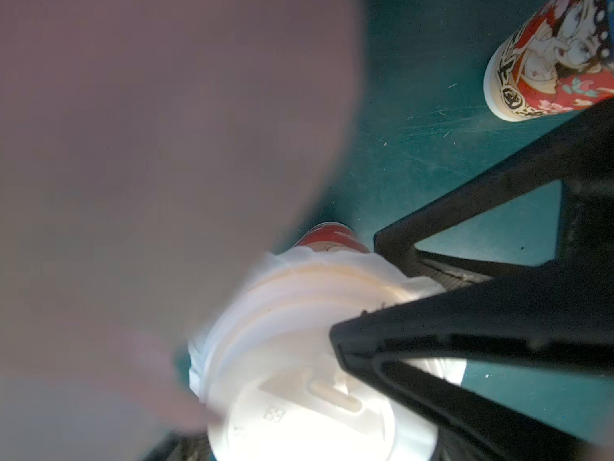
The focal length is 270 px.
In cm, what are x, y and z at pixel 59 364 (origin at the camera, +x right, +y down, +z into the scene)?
(-29.7, 15.1, 32.8)

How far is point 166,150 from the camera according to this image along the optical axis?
0.259m

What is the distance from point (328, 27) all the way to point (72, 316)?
38.0 centimetres

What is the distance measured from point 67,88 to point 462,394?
352 mm

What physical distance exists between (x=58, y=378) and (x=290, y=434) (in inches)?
15.82

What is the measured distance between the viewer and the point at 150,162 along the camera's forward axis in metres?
0.263

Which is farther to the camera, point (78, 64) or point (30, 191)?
point (30, 191)

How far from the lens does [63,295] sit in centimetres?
30.5

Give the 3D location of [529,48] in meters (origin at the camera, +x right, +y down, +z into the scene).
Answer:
(0.135, -0.103, 0.163)

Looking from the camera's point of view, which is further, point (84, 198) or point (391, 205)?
point (84, 198)

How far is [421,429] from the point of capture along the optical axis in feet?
0.275

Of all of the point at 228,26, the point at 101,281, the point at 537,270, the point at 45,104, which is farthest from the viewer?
the point at 101,281

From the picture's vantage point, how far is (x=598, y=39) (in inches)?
4.68

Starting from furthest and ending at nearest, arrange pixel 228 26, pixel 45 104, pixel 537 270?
pixel 45 104, pixel 228 26, pixel 537 270

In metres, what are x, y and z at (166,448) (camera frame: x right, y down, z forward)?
(-0.037, 0.055, 0.070)

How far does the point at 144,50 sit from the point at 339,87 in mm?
167

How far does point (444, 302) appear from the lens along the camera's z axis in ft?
0.197

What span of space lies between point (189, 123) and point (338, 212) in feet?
0.502

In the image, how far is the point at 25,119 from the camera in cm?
26.7

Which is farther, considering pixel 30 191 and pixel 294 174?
pixel 30 191

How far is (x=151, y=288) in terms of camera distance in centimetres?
29.3

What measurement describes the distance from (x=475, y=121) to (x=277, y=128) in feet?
0.557

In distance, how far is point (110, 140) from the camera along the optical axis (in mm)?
263
